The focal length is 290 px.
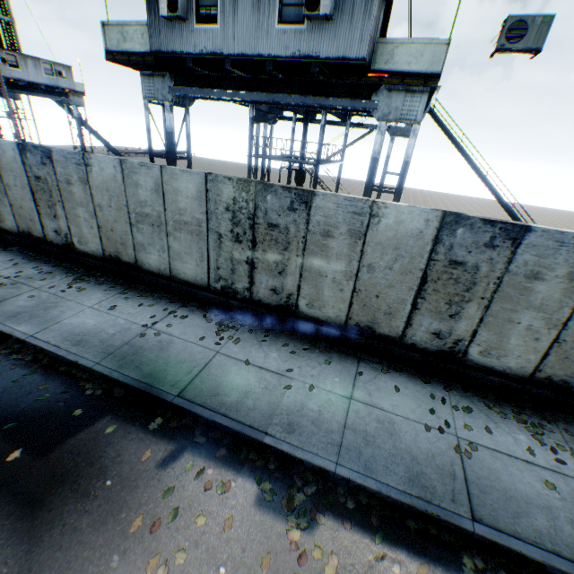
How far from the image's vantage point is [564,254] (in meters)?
4.69

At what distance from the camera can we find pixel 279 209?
609 cm

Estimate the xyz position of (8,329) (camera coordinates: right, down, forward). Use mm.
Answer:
(-6061, 927, 6246)

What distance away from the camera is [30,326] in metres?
6.42

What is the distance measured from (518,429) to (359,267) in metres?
4.15

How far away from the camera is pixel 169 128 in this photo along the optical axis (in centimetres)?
1162

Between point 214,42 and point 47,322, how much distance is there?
351 inches

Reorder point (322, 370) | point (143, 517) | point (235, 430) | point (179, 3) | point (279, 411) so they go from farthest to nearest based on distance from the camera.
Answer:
point (179, 3) → point (322, 370) → point (279, 411) → point (235, 430) → point (143, 517)

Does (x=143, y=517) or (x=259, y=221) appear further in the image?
(x=259, y=221)

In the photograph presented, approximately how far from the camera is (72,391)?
5250mm

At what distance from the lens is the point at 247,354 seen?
6.32 meters

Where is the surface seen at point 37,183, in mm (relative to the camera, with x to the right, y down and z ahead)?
(-7282, -3020, 8367)

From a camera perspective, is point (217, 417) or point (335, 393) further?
point (335, 393)

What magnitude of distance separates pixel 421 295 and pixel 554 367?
2.75 metres

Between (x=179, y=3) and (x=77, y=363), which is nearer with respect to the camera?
(x=77, y=363)

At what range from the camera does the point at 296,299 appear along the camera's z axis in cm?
684

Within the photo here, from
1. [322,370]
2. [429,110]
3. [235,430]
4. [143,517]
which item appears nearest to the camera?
[143,517]

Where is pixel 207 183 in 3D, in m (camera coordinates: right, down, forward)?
(-1.78, -2.32, 6.44)

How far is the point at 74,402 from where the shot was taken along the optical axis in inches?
199

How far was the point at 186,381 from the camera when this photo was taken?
5.47 metres

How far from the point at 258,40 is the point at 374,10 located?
313cm

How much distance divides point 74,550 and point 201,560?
1.47 metres

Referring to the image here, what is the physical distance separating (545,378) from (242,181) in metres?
7.21
